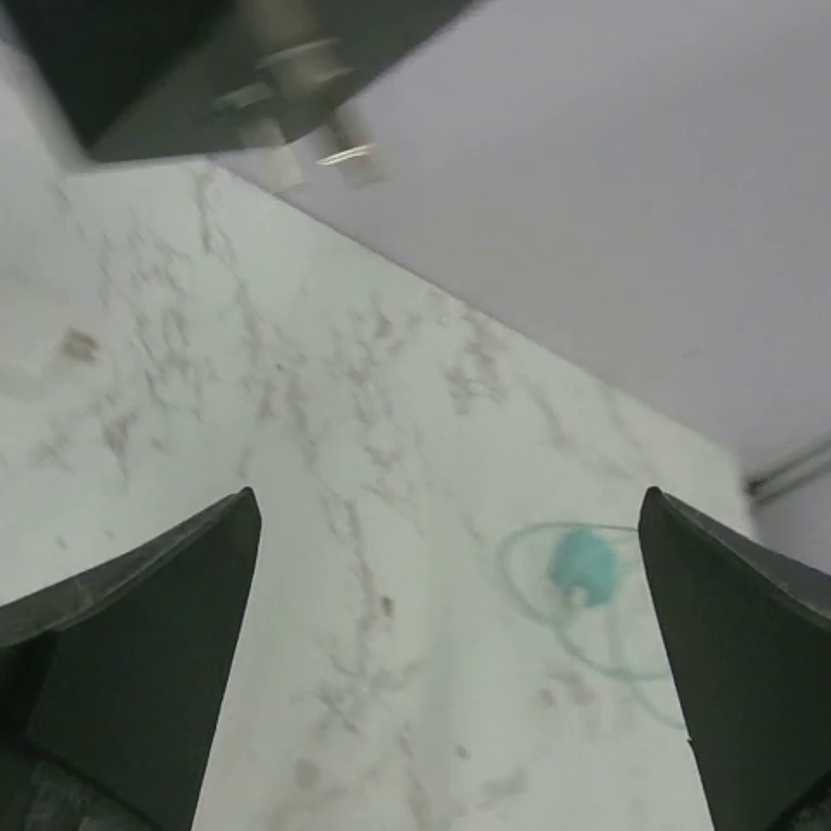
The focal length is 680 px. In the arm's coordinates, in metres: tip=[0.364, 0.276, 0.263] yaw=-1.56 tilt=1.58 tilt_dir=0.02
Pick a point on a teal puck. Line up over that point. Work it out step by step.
Teal puck: at (584, 565)
Going straight down, the gripper lands at: (151, 762)
Offset right in the image ≈ 0.263 m
Offset up in the image ≈ 0.166 m
Image right, in the arm's axes = (cos(yaw), sin(yaw)) = (cos(-1.56), sin(-1.56)) = (0.011, -1.000)
Image up, in the arm's axes = (-sin(yaw), cos(yaw)) = (1.000, 0.011)
Move = offset right · image right + offset up · image up = 0.263 · (0.011, -1.000) + 0.166 · (1.000, 0.011) = (0.169, -0.261) m
Goal = tip + move = (0.364, 0.276) + (0.169, -0.261) = (0.533, 0.015) m
Distance to move = √(0.169² + (-0.261)²) = 0.311 m
Already lined up (within 0.02 m)? 0.311 ≥ 0.02, so no
